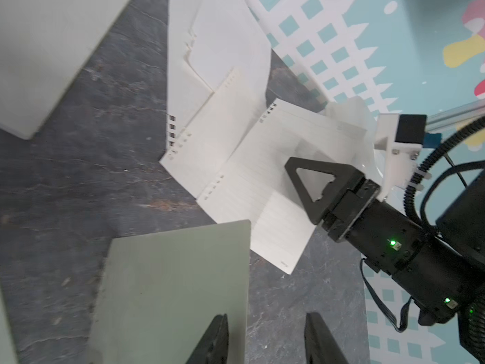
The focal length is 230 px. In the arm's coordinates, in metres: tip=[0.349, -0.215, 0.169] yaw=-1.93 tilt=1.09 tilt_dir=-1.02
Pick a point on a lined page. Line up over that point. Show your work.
Lined page: at (251, 191)
Spot straight below the gripper: (248, 326)
Gap right in the picture ≈ 0.124 m
Gap up in the picture ≈ 0.118 m
Picture right, in the arm's axes = (cos(yaw), sin(yaw)) = (cos(-1.93), sin(-1.93)) = (-0.352, -0.936)
Picture up, in the arm's axes = (-sin(yaw), cos(yaw)) = (0.936, -0.352)
Move = gap right × picture right + gap up × picture up = 0.124 × (-0.352, -0.936) + 0.118 × (0.936, -0.352) = (0.067, -0.158) m
New position = tip + move = (0.349, -0.215) + (0.067, -0.158) = (0.416, -0.373) m
Distance to move = √(0.067² + (-0.158)²) = 0.172 m
Already lined up (within 0.02 m)? 0.172 ≥ 0.02, so no
